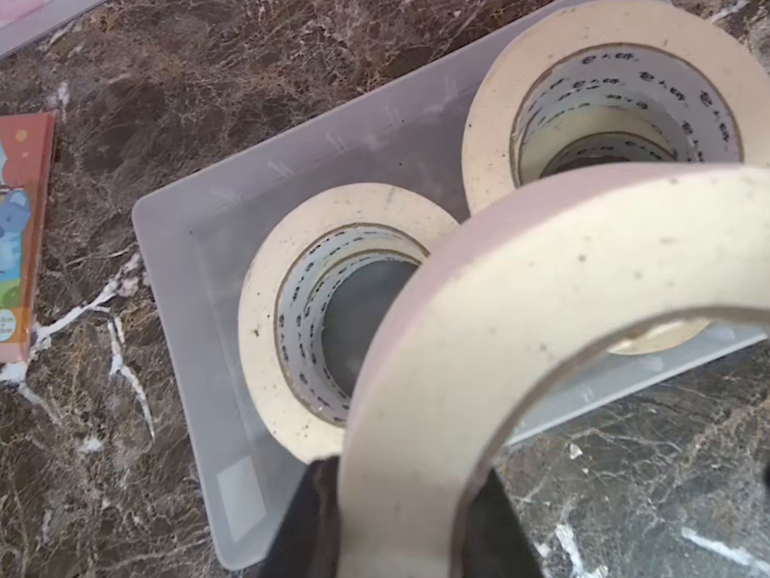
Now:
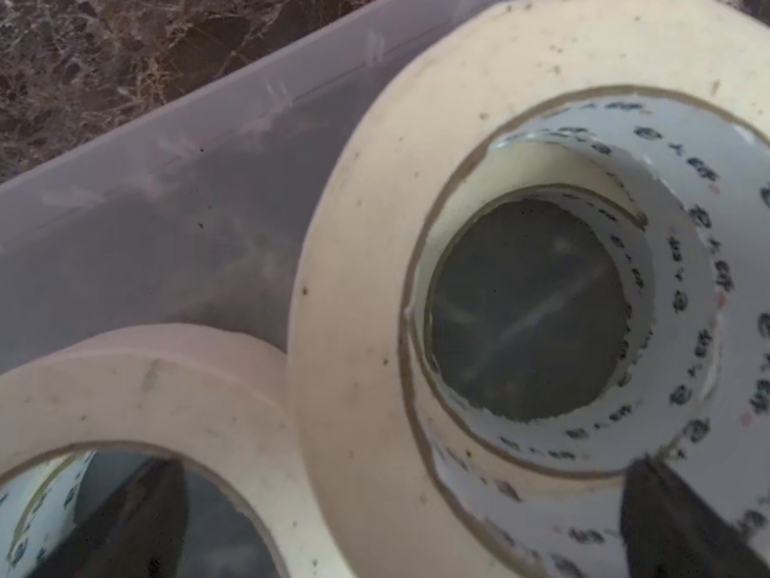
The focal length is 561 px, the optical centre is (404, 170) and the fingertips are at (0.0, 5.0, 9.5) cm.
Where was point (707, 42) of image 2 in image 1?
[661, 22]
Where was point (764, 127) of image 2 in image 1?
[692, 60]
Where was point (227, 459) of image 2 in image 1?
[424, 235]
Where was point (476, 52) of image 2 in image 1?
[547, 32]
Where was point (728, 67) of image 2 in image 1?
[672, 33]
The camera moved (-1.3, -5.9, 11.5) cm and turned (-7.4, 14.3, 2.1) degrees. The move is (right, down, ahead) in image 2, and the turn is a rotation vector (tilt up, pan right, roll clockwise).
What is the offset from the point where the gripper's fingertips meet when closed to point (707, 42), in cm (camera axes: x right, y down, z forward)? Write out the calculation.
Same point in image 1: (661, 22)
Lens distortion: small
With the camera's turn undone = (661, 22) rotated by (7.4, -14.3, -2.1) degrees = (507, -51)
Shift in x = 507 - 707 = -200 px
Pixels from centre = 507 - 404 = 103 px
Depth = (focal length × move right - pixels from centre × move ahead) / shift = (561 × (-1.3) - 103 × 11.5) / (-200) = (-729.3 - 1184.5) / (-200) = -1913.8 / (-200) = 9.6 cm
Right of the camera = (x - centre x) × depth / focal length = (707 - 404) × 9.6 / 561 = 5.2 cm
Down from the camera = (y - centre y) × depth / focal length = (42 - 170) × 9.6 / 561 = -2.2 cm
From the fingertips = (right, down, depth) - fingertips = (5.2, -2.2, 9.6) - (0.0, 5.0, 9.5) = (5.2, -7.2, 0.1) cm
Between the fingers? no
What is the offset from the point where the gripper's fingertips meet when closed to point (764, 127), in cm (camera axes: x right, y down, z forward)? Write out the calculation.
Same point in image 1: (692, 60)
Lens distortion: small
With the camera's turn undone = (692, 60) rotated by (7.4, -14.3, -2.1) degrees = (533, -12)
Shift in x = 533 - 764 = -231 px
Pixels from centre = 533 - 404 = 129 px
Depth = (focal length × move right - pixels from centre × move ahead) / shift = (561 × (-1.3) - 129 × 11.5) / (-231) = (-729.3 - 1483.5) / (-231) = -2212.8 / (-231) = 9.6 cm
Right of the camera = (x - centre x) × depth / focal length = (764 - 404) × 9.6 / 561 = 6.2 cm
Down from the camera = (y - centre y) × depth / focal length = (127 - 170) × 9.6 / 561 = -0.7 cm
From the fingertips = (right, down, depth) - fingertips = (6.2, -0.7, 9.6) - (0.0, 5.0, 9.5) = (6.2, -5.7, 0.1) cm
Between the fingers? no
